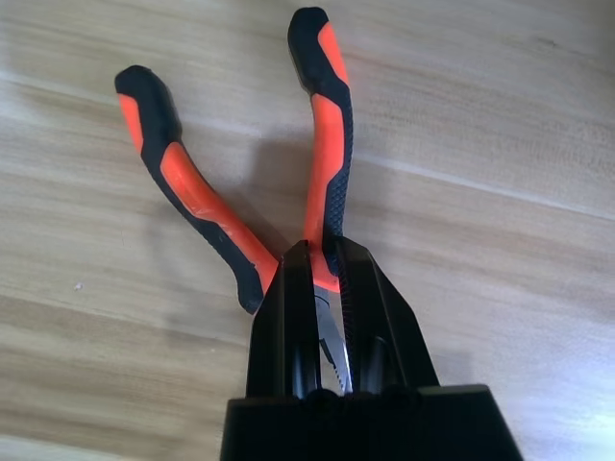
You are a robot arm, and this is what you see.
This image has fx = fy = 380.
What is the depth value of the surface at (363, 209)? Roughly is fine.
15cm.
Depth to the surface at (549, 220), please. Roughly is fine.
16cm.
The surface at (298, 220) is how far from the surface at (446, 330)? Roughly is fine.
8cm.
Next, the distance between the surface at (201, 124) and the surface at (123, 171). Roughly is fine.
4cm.
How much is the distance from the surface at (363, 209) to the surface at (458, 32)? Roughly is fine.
8cm.
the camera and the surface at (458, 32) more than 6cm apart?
Yes.
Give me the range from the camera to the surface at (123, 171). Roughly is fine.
15cm.
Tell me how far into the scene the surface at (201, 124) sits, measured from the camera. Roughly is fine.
15cm.
